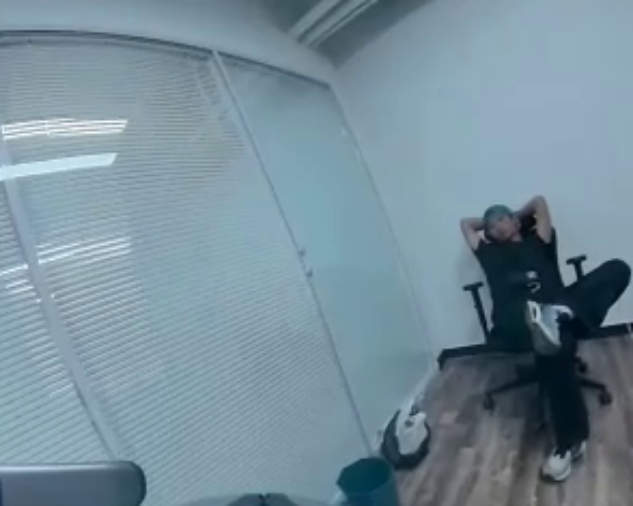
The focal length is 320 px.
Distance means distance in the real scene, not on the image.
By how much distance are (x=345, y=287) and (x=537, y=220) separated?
4.008 ft

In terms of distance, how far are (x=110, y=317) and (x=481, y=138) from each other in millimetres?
2330

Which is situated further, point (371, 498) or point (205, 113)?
point (205, 113)

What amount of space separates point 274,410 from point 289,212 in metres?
0.952

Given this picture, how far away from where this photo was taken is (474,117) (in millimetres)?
2128

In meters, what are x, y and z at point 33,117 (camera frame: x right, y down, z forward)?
(-0.918, -0.525, 0.876)

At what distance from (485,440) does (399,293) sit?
110.7 centimetres

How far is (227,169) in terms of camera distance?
1447 mm

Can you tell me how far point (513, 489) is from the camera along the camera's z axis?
98.7cm

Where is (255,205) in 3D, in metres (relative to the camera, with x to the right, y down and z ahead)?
(-0.273, -0.220, 1.490)

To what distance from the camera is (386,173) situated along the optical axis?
252.5 cm

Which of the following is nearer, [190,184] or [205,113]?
[190,184]

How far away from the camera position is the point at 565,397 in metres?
1.024

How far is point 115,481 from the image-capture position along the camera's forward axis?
3.90 inches

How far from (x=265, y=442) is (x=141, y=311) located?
2.239 feet

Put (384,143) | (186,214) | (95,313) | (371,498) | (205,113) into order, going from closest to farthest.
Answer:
1. (95,313)
2. (371,498)
3. (186,214)
4. (205,113)
5. (384,143)

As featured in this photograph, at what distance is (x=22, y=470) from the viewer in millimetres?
75

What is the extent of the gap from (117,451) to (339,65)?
2912 mm

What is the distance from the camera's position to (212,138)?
144.5cm

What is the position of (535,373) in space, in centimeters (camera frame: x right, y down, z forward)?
(122.4, 58.9, 156.3)

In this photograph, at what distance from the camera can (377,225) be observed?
7.602ft

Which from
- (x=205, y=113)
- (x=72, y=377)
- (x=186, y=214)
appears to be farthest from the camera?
(x=205, y=113)

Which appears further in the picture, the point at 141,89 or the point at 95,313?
the point at 141,89
